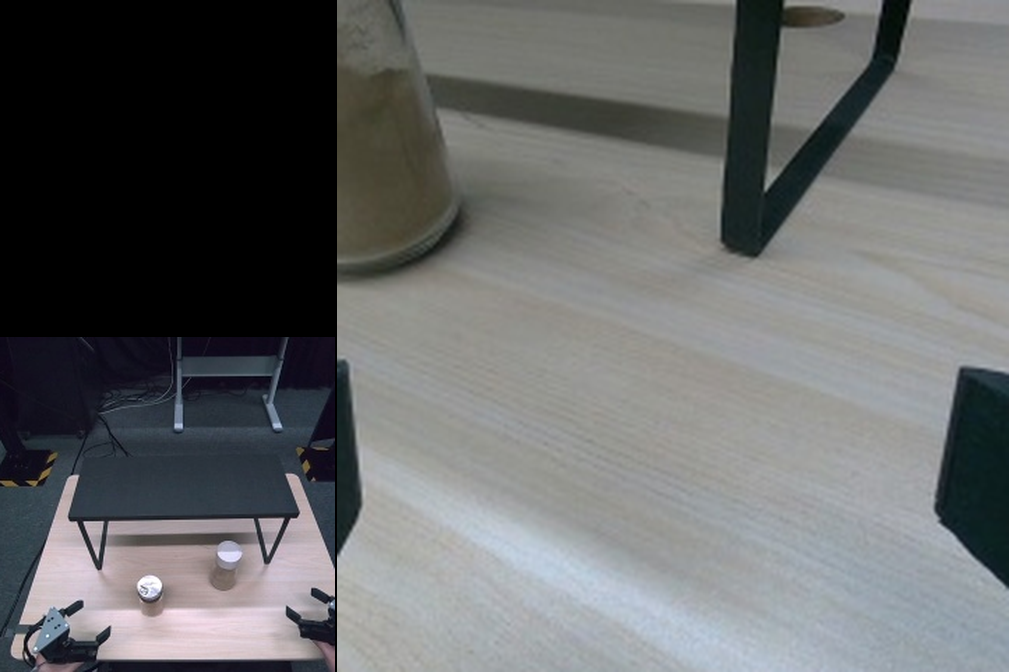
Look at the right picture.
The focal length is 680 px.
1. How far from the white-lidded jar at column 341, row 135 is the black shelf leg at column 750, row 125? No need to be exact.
approximately 13 centimeters
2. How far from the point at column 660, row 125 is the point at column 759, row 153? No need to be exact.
approximately 14 centimeters
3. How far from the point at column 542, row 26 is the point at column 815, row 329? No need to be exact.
approximately 37 centimeters
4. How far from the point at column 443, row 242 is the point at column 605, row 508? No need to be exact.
approximately 14 centimeters
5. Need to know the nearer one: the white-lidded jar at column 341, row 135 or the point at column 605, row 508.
the point at column 605, row 508
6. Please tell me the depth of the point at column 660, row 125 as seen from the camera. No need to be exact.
approximately 34 centimeters
